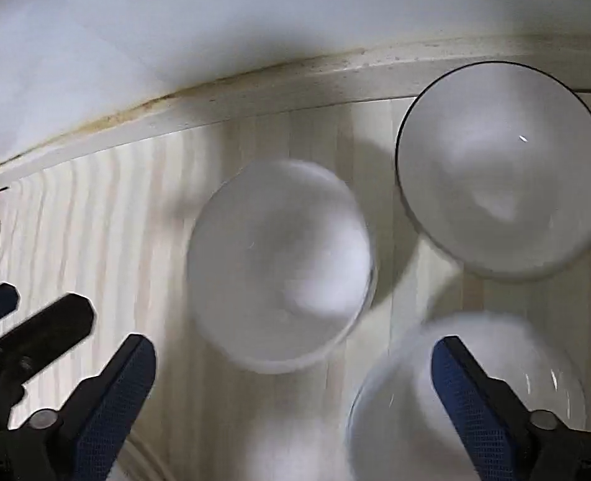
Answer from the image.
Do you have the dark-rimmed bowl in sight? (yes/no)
yes
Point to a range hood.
I can't find the range hood in this picture.
